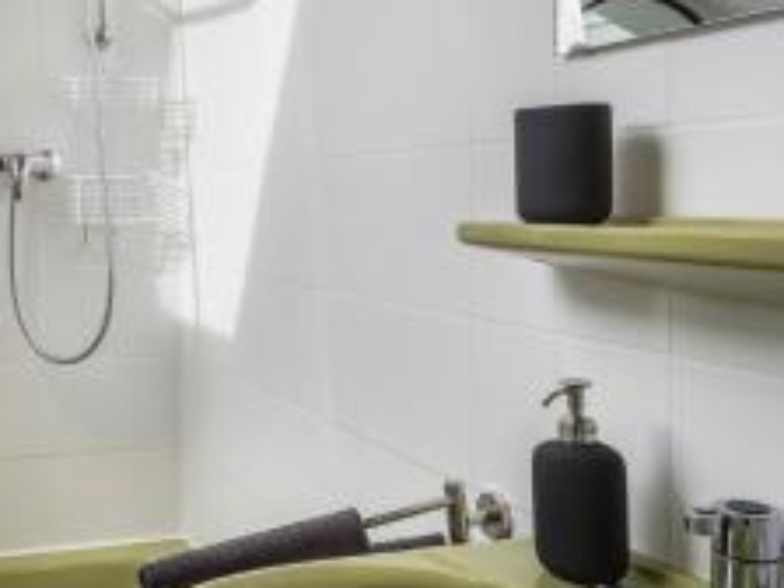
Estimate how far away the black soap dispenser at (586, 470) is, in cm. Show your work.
Edge pixels: (575, 377), (582, 586)
Actual size: about 19.2 cm
Apparent size = sqrt((582 - 575)^2 + (586 - 377)^2) = 209 px
Focal length: about 1020 px
Distance from the camera = focal length * actual size / apparent size = 1020 * 19.2 / 209 = 93.7 cm
